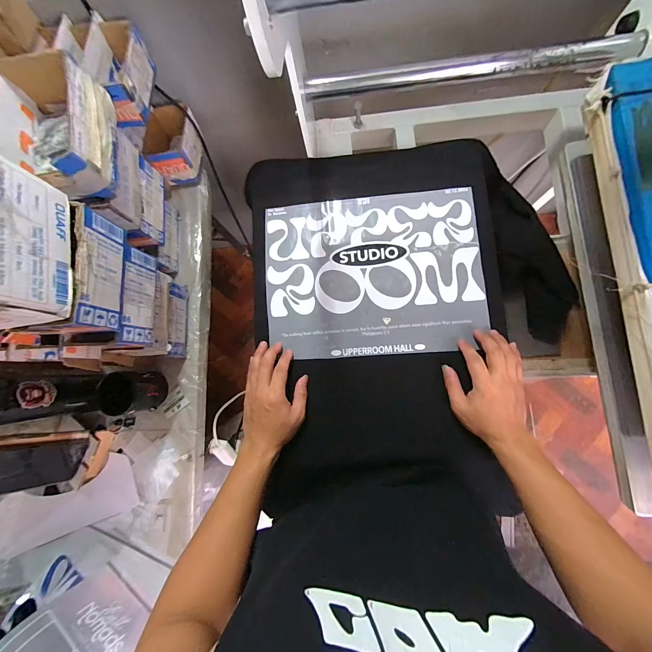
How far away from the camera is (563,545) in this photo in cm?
32.2

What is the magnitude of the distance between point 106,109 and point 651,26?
0.822m

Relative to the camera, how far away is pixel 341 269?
49.7 centimetres

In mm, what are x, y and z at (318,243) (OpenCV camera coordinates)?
(-13, -141, 506)

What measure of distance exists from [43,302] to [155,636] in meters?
0.356

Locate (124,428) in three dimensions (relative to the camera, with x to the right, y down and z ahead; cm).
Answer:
(-42.2, 21.5, 61.7)

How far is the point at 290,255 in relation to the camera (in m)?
0.510

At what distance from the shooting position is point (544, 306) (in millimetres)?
522

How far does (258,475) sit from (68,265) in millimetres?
347

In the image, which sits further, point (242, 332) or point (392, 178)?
point (242, 332)

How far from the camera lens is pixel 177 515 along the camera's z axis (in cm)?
60.1

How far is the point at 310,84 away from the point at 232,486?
25.61 inches

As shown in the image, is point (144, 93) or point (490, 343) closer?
point (490, 343)

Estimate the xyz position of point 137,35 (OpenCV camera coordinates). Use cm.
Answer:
(-32.7, -50.4, 51.0)

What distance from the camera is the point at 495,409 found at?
39.8 cm

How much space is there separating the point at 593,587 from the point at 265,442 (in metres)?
0.385

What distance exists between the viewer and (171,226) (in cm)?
65.8

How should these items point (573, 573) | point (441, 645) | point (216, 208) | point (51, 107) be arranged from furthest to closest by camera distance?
point (216, 208) → point (51, 107) → point (573, 573) → point (441, 645)

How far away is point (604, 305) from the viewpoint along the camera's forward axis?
45.9 centimetres

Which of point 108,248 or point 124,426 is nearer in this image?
point 108,248

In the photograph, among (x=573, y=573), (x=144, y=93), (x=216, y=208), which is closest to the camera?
(x=573, y=573)

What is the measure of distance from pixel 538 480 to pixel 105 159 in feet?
2.341

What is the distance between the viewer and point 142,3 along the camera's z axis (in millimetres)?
529
